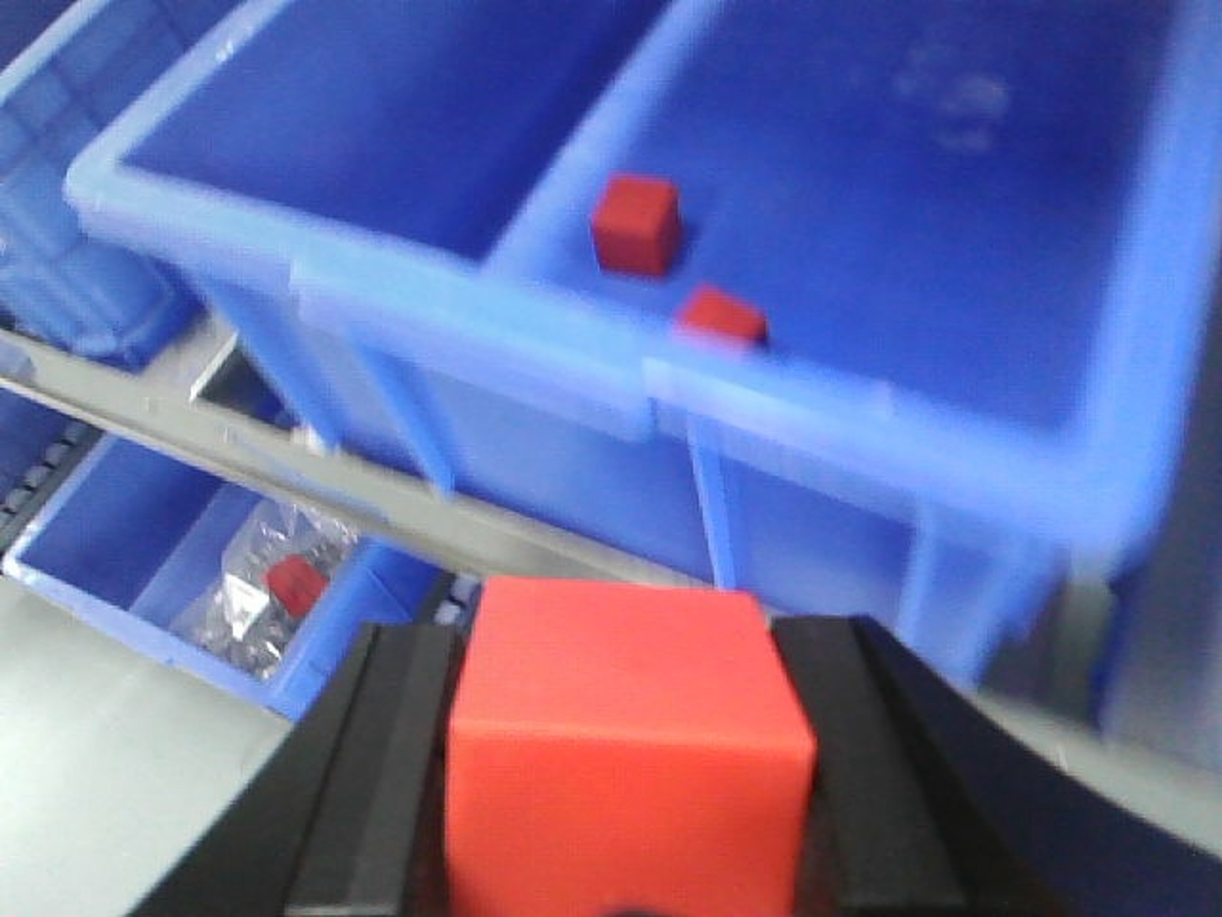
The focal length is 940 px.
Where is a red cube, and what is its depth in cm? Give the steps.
Location: (638, 230)
Edge pixels: (632, 272), (641, 177)
Apparent size = sqrt((641 - 632)^2 + (272 - 177)^2) = 95 px
Physical size ≈ 4.8 cm
Distance from the camera = focal length * physical size / apparent size = 940 * 4.8 / 95 = 47.5 cm
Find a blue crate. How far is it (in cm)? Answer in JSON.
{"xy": [961, 195], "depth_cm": 49.0}
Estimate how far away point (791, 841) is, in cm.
9.1
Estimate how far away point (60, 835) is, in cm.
106.4
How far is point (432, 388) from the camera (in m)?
0.34
